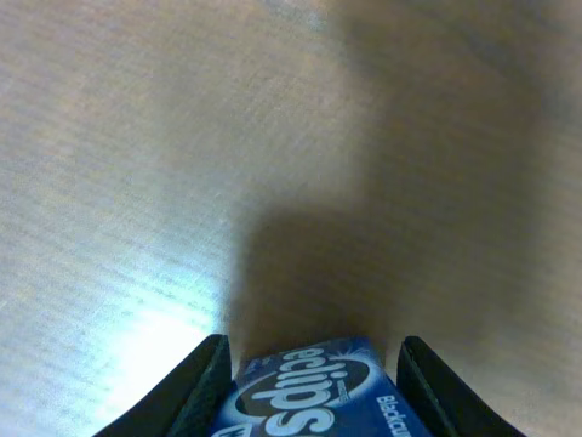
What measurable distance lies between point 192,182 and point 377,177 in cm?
5.3

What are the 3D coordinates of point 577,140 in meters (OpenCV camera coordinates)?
(0.084, -0.023, 0.110)

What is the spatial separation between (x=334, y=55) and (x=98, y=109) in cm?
6.9

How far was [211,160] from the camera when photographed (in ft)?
0.372

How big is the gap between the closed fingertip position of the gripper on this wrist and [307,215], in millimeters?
39

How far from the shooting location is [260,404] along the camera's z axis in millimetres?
83

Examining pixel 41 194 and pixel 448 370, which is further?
pixel 41 194

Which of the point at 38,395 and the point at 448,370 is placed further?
the point at 38,395

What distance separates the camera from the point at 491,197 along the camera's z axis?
0.365 feet

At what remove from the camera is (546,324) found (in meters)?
0.111

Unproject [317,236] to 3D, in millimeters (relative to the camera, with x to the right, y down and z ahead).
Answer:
(8, 5, 113)

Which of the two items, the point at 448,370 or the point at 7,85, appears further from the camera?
the point at 7,85

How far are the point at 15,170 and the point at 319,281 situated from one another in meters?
0.092

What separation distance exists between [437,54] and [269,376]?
100mm

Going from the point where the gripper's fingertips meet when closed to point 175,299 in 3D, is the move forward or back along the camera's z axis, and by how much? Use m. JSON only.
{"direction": "forward", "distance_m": 0.019}

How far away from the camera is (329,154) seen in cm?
11.2

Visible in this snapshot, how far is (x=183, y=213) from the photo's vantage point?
0.374 ft

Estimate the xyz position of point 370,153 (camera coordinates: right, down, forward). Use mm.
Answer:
(23, -19, 112)

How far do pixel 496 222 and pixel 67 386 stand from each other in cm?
13.3

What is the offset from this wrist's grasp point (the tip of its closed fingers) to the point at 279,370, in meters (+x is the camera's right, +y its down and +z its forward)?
(-0.007, 0.005, 0.005)

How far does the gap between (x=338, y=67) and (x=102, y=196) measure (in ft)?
0.252

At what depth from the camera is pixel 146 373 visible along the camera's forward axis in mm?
115

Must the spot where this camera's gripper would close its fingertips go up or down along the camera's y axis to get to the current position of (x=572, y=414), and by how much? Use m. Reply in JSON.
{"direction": "down", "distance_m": 0.024}

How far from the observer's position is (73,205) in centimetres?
11.5

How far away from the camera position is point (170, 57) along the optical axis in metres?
0.113
